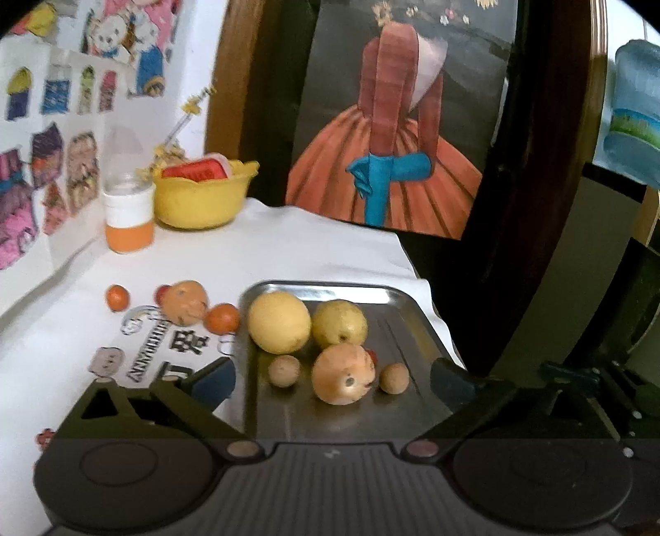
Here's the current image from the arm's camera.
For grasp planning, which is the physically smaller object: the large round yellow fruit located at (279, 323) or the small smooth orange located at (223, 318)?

the small smooth orange

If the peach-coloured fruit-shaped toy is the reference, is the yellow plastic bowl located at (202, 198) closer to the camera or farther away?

farther

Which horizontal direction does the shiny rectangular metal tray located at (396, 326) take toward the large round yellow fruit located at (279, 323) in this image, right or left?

left

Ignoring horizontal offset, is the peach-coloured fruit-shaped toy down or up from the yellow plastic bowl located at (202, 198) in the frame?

down

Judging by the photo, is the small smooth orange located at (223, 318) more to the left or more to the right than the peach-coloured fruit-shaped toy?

left

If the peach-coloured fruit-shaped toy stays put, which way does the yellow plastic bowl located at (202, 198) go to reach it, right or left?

right

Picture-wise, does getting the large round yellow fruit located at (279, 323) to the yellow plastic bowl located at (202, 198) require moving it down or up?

up

